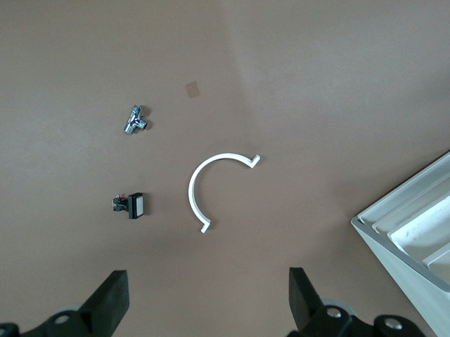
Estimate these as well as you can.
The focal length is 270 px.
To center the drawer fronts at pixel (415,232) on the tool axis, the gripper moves 30.9 cm right and 5.7 cm down.
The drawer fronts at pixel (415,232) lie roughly 40.9 cm from the fingertips.
